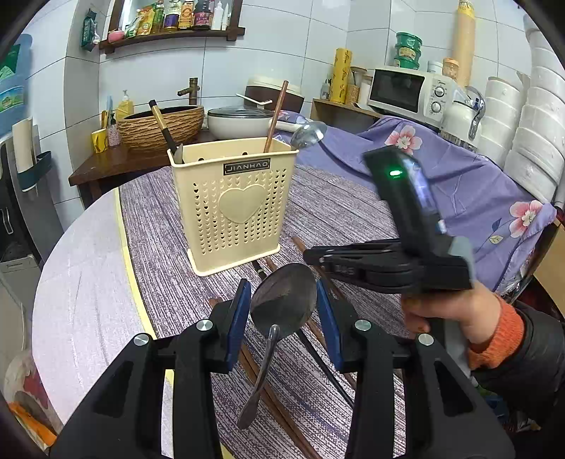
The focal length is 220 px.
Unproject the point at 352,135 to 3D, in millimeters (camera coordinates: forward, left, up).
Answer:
(865, -308, 412)

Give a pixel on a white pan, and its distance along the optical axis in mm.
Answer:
(240, 121), 721 mm

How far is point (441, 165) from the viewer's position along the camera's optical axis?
0.58m

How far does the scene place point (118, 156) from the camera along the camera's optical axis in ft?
2.13

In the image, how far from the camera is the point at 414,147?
67.5 centimetres

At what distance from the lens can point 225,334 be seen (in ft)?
0.25

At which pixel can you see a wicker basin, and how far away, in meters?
[136, 134], 0.600 meters

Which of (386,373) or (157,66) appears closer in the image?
(386,373)

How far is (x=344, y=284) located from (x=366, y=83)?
1.15 m

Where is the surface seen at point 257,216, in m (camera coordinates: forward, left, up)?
(0.267, 0.030, 0.015)

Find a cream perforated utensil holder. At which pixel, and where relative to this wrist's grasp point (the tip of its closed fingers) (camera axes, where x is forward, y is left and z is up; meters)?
(235, 206), offset (0.105, 0.052, 0.059)

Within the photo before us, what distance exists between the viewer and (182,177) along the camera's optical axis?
18.3cm

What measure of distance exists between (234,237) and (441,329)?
24.3 cm

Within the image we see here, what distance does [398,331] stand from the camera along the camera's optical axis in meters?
0.22

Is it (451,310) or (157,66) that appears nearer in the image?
(451,310)

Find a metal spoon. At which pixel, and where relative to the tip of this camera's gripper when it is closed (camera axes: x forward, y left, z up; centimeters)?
(283, 299), offset (-1.0, -0.1, -0.6)

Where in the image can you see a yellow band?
[126,253]

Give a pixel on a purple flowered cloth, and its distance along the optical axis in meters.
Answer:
[458,184], 0.537 meters

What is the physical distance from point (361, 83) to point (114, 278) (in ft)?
4.42

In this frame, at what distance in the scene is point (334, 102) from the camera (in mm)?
1098

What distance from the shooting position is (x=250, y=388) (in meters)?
0.16

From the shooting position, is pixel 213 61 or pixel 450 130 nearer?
pixel 450 130

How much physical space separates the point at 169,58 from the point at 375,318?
1.30 metres
